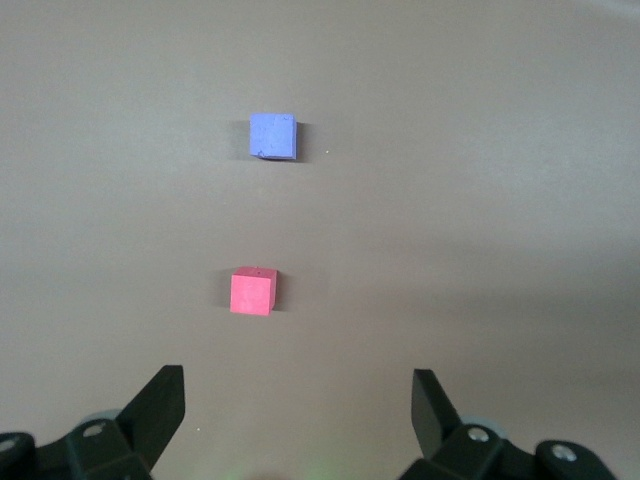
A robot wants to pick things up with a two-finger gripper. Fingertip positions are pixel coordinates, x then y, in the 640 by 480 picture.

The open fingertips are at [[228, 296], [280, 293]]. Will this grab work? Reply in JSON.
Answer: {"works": true}

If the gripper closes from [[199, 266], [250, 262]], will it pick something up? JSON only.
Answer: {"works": false, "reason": "slips"}

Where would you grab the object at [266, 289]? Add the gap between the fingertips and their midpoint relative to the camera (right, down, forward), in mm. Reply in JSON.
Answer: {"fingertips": [[229, 287], [279, 291]], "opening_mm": 79, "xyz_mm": [-108, 71, 612]}

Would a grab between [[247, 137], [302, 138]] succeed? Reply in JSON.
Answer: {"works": true}

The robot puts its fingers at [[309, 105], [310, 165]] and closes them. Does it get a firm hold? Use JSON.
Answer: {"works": false, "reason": "misses"}

